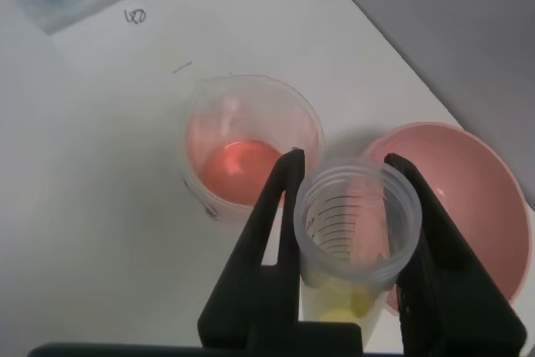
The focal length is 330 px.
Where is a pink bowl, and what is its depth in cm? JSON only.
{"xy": [470, 179], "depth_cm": 27.9}
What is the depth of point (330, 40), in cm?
33.6
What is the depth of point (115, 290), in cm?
24.0
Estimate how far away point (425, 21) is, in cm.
30.4
